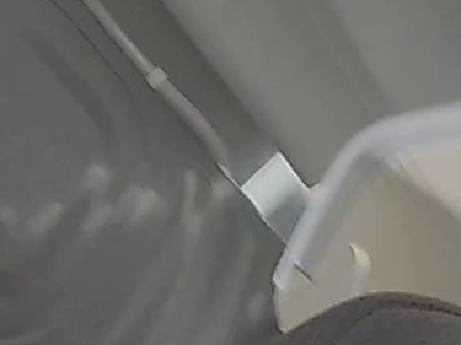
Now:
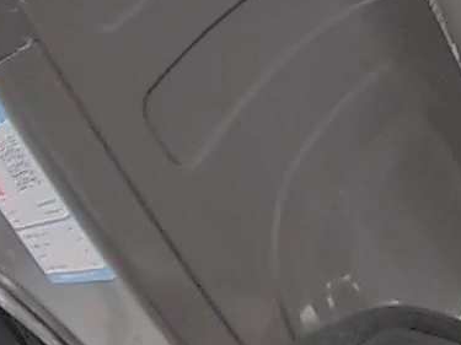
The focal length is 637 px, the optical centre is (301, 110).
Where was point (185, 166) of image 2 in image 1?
out of view
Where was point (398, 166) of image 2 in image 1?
out of view
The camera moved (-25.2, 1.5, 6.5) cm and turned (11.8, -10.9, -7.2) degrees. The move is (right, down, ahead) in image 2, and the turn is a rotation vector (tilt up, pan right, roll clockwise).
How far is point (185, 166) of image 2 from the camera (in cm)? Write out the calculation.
Same point in image 1: out of view, so can't triangulate
Depth ≈ 33.1 cm
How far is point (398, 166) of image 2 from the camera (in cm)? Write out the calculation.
Same point in image 1: out of view, so can't triangulate
Depth ≈ 47.3 cm
